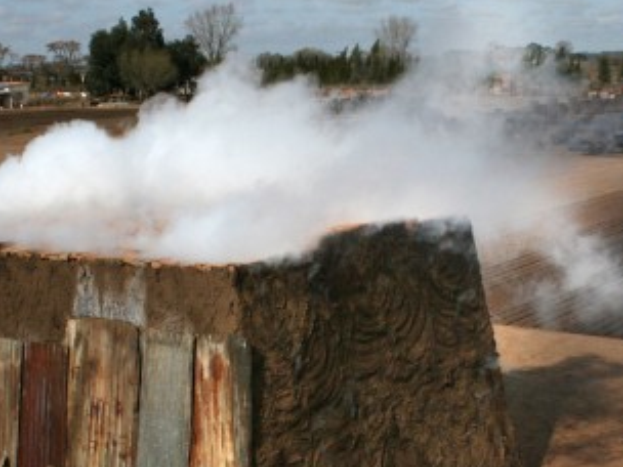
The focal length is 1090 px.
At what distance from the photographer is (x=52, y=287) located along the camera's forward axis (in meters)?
7.24

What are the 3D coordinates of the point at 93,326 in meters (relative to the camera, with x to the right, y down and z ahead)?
(-1.39, 0.60, 6.97)

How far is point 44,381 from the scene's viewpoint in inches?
283

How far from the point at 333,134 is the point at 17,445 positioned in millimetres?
3918

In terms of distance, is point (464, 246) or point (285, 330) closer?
point (285, 330)

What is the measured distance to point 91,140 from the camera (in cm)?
942

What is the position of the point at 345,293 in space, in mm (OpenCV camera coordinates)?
(225, 402, 7211)

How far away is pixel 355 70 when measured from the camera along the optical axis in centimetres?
1545

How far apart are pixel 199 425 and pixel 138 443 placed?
19.7 inches

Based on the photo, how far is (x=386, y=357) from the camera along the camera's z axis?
24.7ft

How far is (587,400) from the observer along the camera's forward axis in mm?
12359

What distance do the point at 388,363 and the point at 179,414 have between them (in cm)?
166

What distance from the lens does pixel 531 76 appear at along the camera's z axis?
57.4 ft

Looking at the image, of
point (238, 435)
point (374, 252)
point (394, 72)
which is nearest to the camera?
point (238, 435)

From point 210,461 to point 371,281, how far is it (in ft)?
5.95

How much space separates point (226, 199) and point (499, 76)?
7.64m

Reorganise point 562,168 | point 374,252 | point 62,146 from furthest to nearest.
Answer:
point 562,168 > point 62,146 > point 374,252

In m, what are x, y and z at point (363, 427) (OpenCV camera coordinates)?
(0.35, 1.29, 7.19)

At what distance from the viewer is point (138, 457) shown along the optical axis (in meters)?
6.69

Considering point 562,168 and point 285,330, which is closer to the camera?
point 285,330

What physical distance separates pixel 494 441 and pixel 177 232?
3.12 meters

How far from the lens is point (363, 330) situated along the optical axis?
735 cm

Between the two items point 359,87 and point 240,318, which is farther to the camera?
point 359,87
